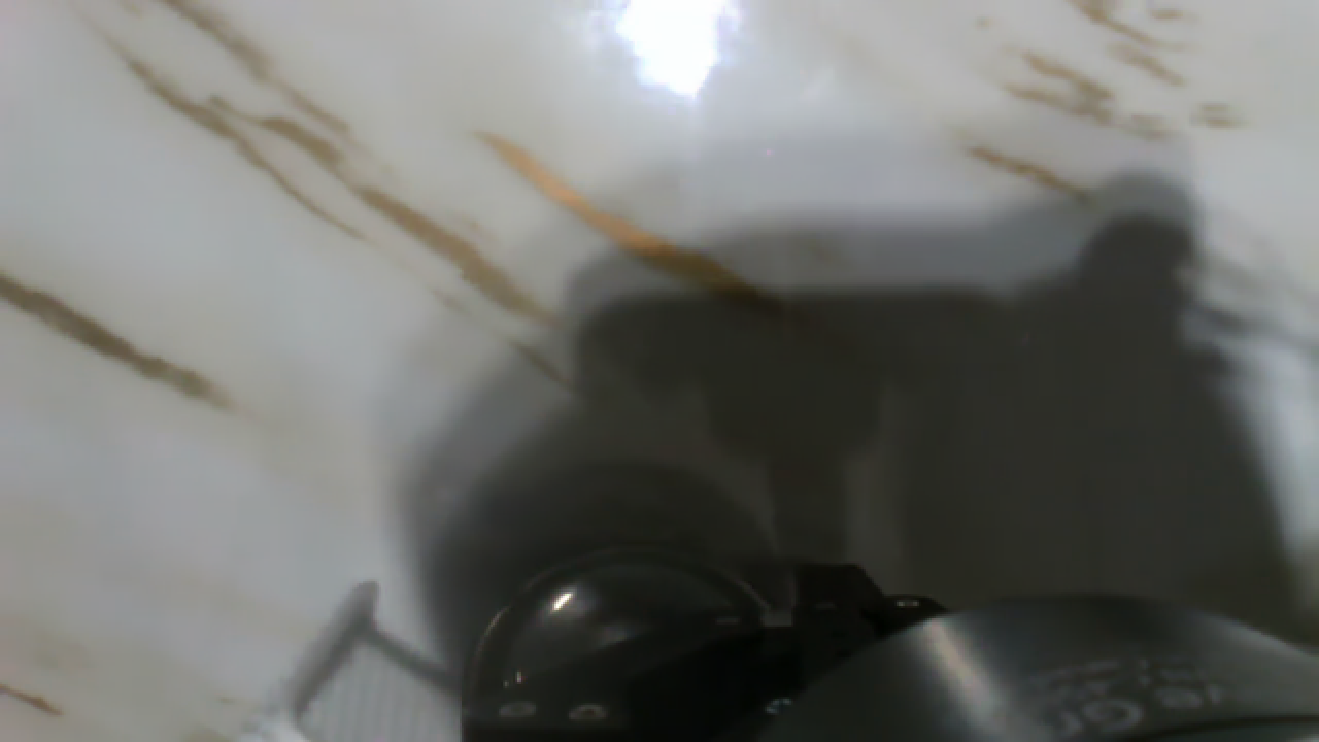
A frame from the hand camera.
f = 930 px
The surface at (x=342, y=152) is 0 mm above the table.
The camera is 205 mm above the table.
